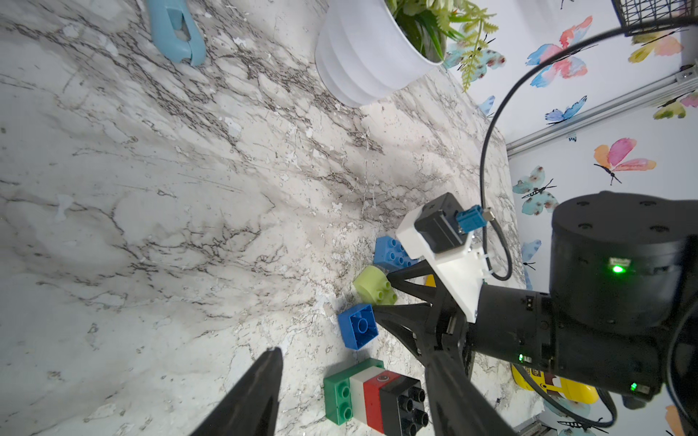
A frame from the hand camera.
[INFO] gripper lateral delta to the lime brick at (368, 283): 1.8 centimeters to the right.
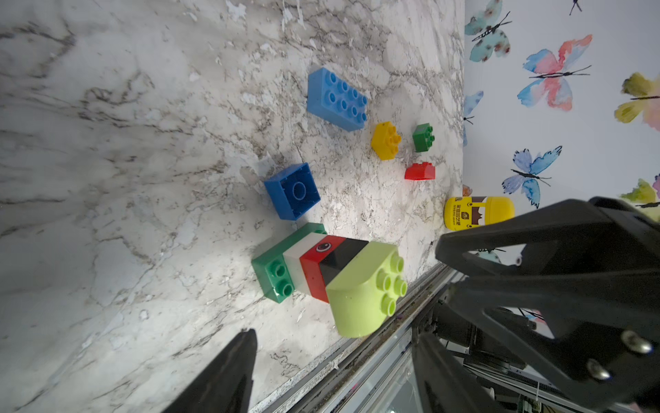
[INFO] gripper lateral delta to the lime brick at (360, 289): 1.4 centimeters to the right.
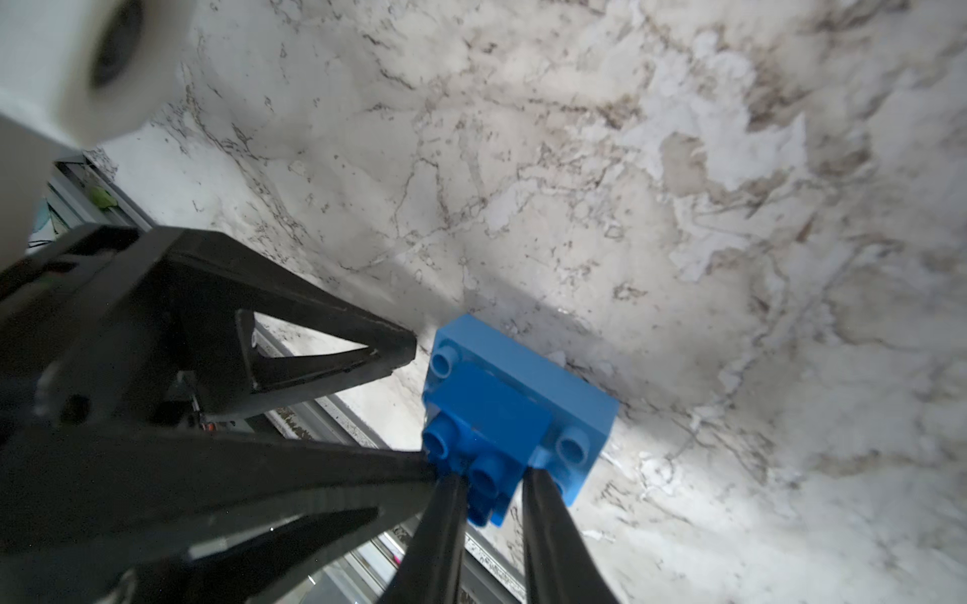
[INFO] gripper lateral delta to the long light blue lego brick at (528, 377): 1.2 centimeters to the right.
